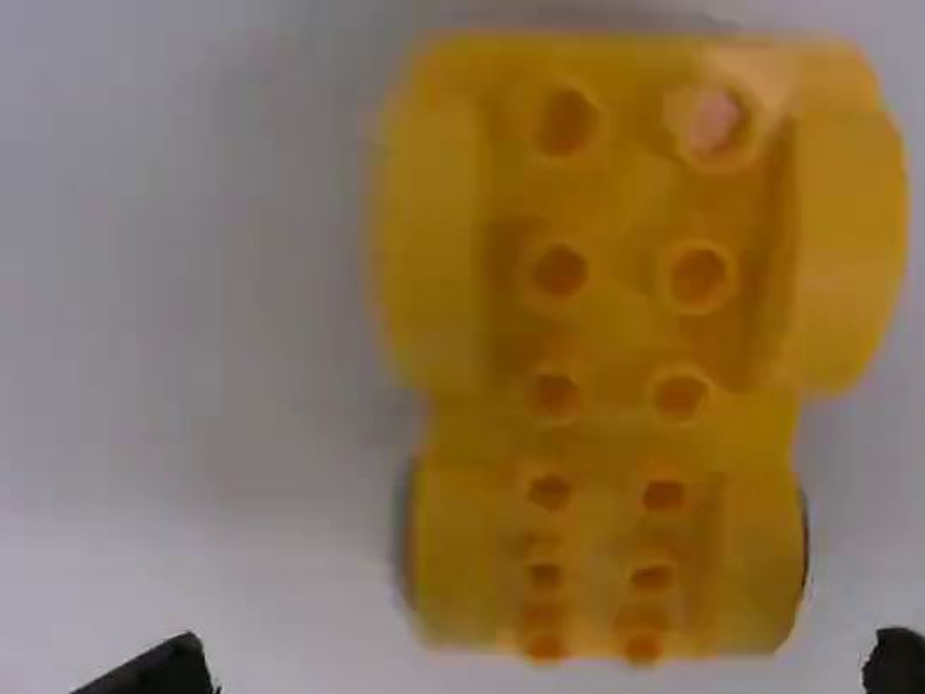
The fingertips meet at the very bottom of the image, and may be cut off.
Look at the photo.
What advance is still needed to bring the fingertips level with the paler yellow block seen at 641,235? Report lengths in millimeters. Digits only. 12
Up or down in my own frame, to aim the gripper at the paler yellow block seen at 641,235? up
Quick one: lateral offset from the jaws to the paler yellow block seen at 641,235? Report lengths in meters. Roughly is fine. 0.01 right
